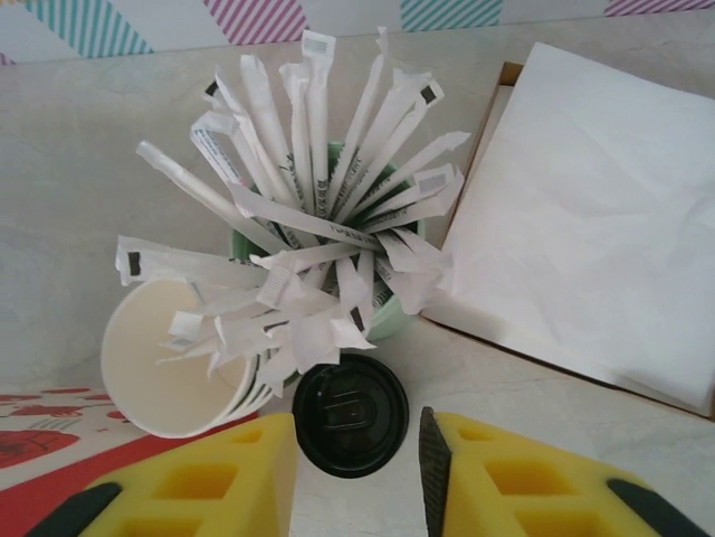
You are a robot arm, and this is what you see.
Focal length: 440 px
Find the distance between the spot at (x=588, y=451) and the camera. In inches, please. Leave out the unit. 12.9
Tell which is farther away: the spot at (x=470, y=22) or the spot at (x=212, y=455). spot at (x=470, y=22)
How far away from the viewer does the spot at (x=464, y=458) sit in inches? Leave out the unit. 2.7
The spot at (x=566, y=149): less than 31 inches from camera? Yes.
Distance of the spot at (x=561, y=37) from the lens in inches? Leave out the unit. 15.3
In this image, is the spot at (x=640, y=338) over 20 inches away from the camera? No.
